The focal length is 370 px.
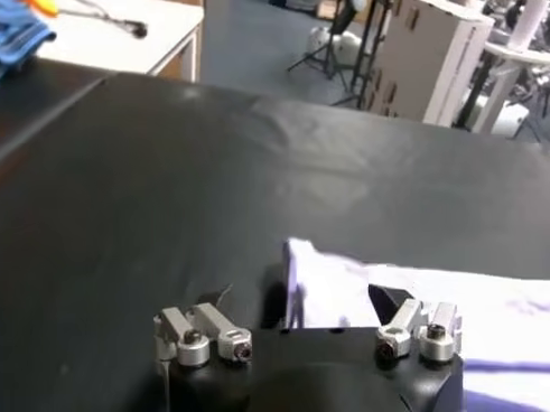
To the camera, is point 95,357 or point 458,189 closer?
point 95,357

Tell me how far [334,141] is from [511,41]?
1.150 metres

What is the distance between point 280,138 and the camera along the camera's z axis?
461mm

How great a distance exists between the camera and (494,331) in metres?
0.249

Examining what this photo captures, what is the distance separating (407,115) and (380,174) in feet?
3.708

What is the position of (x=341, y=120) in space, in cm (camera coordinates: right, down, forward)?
(9.7, -12.4, 53.1)

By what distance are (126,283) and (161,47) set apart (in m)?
0.589

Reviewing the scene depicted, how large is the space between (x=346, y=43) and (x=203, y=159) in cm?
340.2

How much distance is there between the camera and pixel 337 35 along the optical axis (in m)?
3.482

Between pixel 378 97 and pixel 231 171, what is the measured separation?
5.179 feet

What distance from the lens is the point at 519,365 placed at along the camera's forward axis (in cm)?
22.8

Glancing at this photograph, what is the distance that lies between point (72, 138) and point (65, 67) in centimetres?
20.8

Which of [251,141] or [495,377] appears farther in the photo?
[251,141]

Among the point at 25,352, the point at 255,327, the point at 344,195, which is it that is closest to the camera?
the point at 25,352

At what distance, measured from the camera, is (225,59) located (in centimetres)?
322.1

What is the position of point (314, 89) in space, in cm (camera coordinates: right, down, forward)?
(32.0, -94.4, 296.0)

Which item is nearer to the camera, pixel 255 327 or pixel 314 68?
pixel 255 327

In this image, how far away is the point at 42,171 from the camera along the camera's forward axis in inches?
13.39

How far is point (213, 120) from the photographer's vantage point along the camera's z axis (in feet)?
1.548

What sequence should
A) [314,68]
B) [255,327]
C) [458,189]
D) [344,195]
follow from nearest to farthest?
[255,327] < [344,195] < [458,189] < [314,68]

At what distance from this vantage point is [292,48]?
12.494ft

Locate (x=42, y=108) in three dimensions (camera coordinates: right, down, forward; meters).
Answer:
(-0.270, -0.114, 0.434)

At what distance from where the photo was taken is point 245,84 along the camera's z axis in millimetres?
2801
